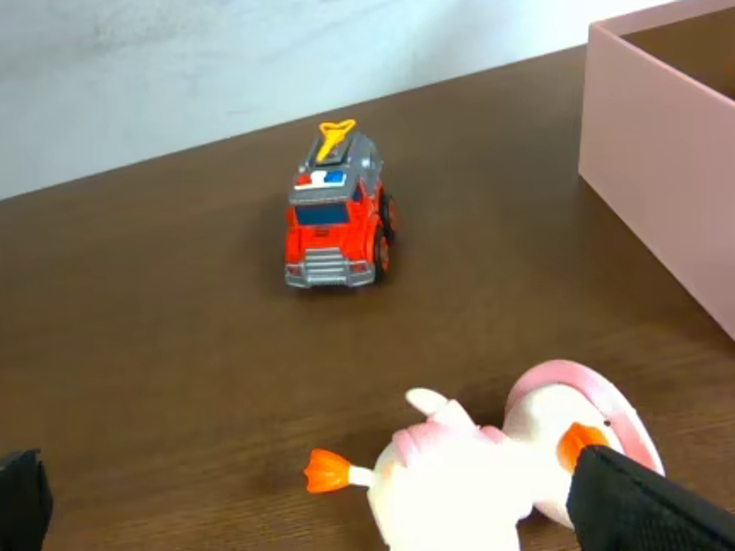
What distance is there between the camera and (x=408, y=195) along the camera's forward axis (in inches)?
16.93

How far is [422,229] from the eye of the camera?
391 mm

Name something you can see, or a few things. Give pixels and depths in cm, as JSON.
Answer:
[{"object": "box wall", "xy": [696, 188], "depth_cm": 27.7}, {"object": "pink-and-white duck toy", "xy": [483, 478], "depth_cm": 19.6}]

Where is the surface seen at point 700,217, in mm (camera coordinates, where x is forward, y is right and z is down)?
(280, 158, -28)

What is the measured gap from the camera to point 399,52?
1.848 ft

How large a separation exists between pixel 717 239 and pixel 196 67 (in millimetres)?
467

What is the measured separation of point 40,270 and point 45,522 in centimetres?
42.4

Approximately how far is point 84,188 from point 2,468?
1.809ft

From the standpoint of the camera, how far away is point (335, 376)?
30.1 centimetres

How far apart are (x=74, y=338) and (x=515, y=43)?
497 mm

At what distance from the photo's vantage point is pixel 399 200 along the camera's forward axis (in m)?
0.426

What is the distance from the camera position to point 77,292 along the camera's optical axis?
1.348 feet

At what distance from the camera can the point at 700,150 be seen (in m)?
0.268

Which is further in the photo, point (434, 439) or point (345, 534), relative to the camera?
point (345, 534)

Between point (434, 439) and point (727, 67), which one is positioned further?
point (727, 67)

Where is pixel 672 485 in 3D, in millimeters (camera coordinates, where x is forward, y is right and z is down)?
(80, 42, 29)

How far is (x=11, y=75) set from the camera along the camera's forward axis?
51.4 cm

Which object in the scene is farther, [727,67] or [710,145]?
[727,67]
